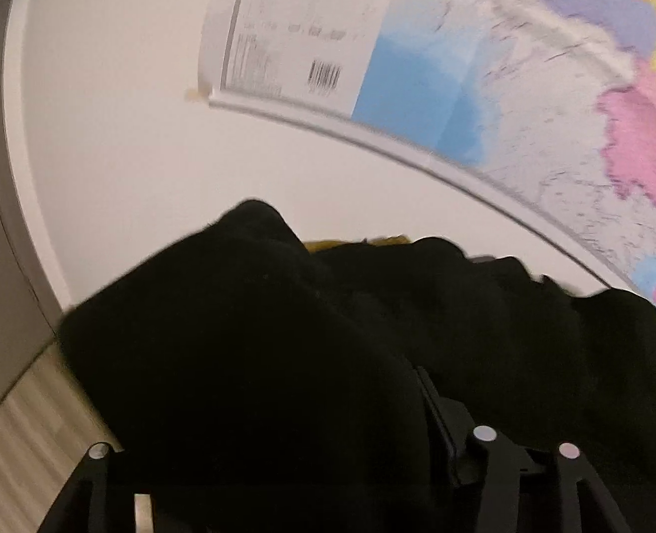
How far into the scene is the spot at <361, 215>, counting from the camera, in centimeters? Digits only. 23.7
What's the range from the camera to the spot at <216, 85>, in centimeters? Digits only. 21.1
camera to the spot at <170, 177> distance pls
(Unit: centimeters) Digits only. 28.4
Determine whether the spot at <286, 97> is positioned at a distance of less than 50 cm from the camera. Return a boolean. True
